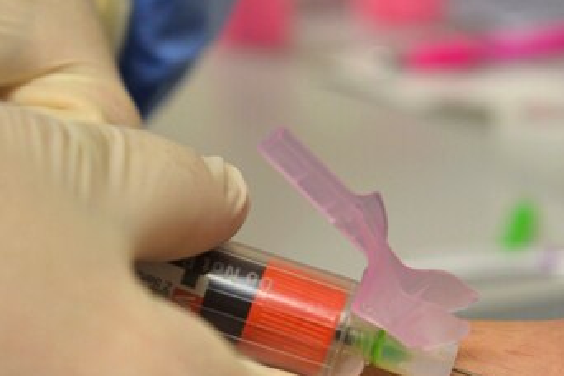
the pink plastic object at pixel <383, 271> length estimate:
45 mm
